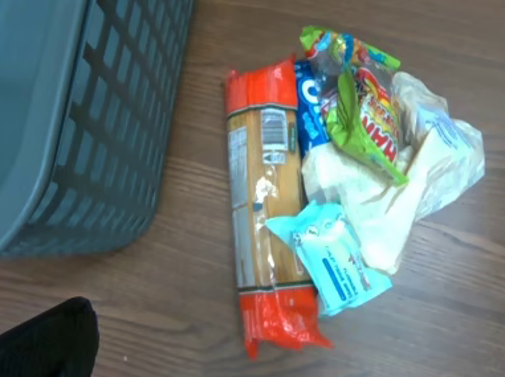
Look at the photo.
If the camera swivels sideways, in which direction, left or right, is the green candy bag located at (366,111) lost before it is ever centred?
left
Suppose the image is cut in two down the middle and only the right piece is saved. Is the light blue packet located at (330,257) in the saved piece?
yes
